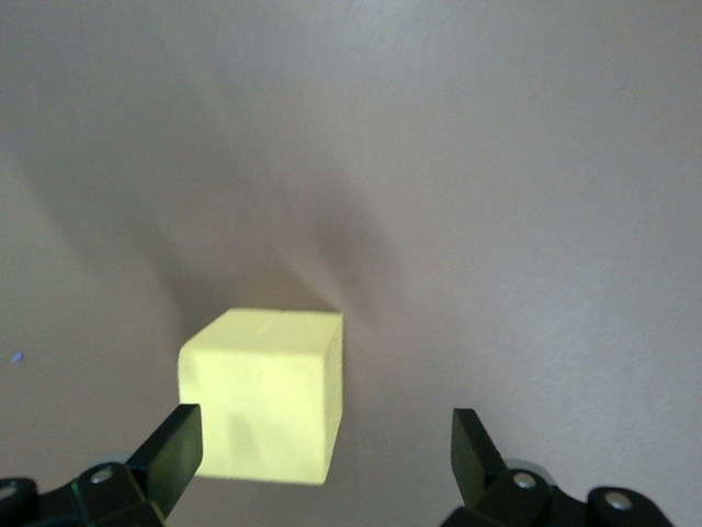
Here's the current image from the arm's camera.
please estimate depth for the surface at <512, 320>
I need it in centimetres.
22.0 centimetres.
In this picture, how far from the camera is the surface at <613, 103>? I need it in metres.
0.197 metres.
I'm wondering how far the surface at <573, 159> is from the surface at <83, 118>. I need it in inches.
9.8 inches.
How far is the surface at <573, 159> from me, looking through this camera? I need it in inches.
8.0 inches.
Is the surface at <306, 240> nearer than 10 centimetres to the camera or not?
No.
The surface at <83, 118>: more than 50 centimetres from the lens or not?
No.
